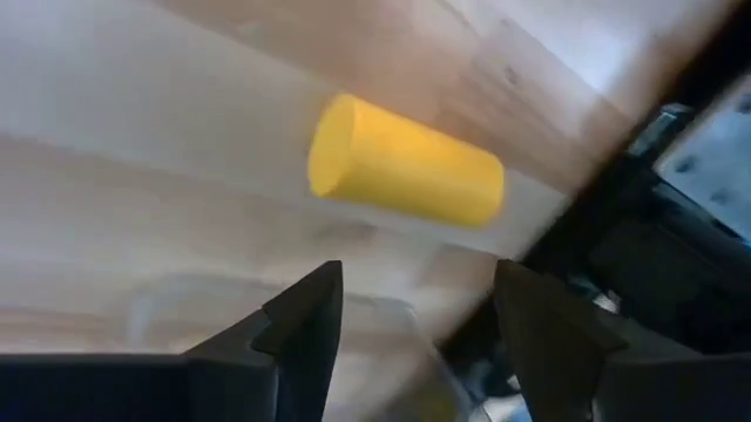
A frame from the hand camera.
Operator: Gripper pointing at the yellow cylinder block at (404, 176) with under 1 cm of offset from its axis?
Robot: No
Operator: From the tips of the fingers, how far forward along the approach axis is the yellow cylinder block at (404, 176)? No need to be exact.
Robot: ~1 cm
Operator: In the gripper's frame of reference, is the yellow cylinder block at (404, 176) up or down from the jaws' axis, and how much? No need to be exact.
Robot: Up by 3 cm
